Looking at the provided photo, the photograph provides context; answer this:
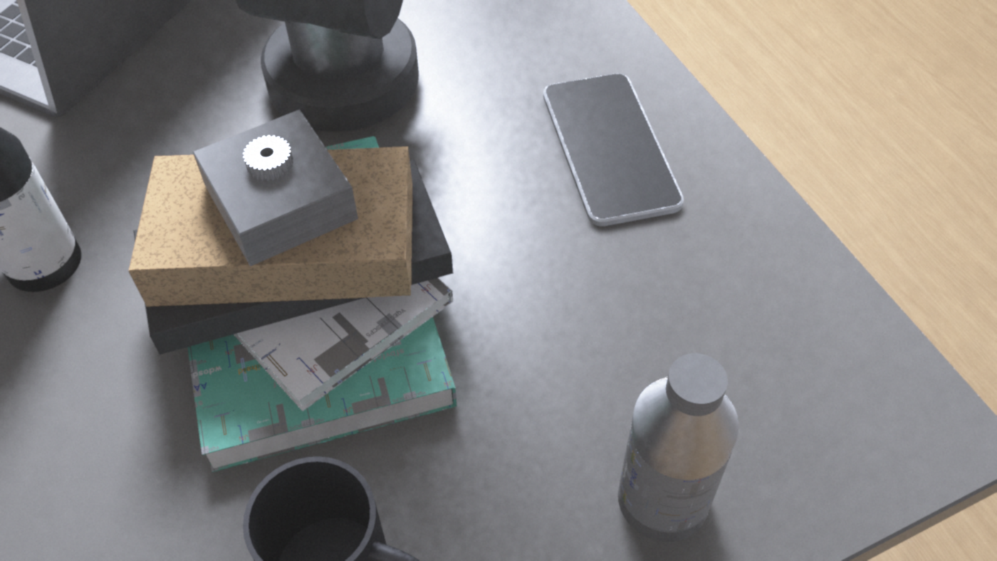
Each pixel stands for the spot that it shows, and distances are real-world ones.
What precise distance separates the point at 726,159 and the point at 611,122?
0.319 feet

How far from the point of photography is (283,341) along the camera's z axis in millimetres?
651

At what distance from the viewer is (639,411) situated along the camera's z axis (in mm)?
541

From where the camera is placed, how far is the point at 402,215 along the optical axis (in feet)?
2.08

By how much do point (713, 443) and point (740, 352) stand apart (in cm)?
17.9

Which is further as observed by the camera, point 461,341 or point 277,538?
point 461,341

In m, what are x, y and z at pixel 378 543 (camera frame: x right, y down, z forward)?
(-0.065, 0.142, 0.535)

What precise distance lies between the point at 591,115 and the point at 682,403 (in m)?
0.37

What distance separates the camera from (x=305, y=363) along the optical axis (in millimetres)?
641

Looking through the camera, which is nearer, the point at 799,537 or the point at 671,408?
the point at 671,408

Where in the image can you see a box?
(316, 268)

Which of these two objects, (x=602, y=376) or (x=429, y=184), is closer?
(x=602, y=376)

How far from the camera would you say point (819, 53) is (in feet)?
7.25

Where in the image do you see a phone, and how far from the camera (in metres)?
(612, 150), 0.794 metres

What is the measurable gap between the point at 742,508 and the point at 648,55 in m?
0.43

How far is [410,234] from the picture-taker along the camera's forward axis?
2.168 ft

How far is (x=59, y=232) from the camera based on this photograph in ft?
2.33

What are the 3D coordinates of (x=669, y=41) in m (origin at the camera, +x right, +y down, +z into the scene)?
(0.387, -0.540, 2.240)

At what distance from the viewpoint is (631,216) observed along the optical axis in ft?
2.48
